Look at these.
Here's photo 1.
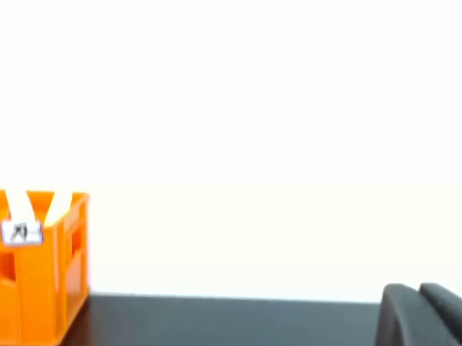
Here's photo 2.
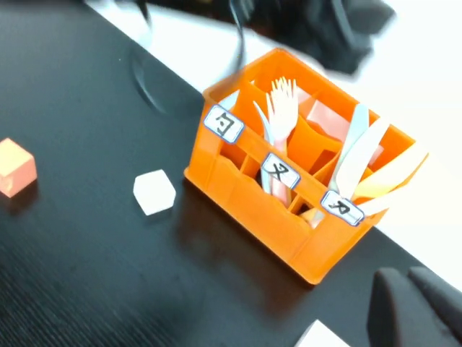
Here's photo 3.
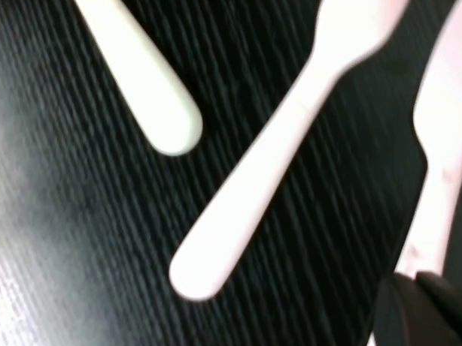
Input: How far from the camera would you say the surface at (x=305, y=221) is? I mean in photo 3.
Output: 18.5 centimetres or so.
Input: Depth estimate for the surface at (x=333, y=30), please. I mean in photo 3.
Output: The camera is 17.3 centimetres from the surface at (x=333, y=30).
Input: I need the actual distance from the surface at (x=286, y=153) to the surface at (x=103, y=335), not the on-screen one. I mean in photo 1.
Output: 29.8 centimetres
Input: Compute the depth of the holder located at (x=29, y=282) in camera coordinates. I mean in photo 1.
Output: I'd estimate 46.7 centimetres.
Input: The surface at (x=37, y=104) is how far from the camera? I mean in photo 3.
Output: 18.3 centimetres.
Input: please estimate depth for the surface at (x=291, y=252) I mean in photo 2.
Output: Somewhere near 46.6 centimetres.
